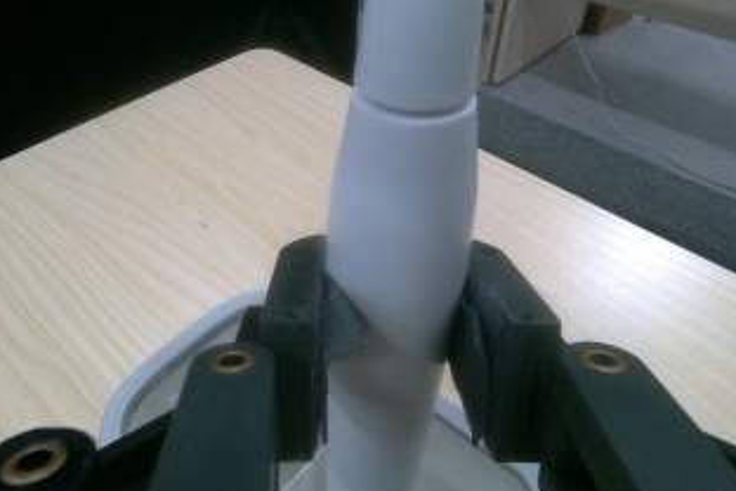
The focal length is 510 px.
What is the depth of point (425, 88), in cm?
7.1
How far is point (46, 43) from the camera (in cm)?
70.3
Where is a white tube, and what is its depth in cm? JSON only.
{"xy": [404, 182], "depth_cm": 7.8}
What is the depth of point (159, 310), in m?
0.310
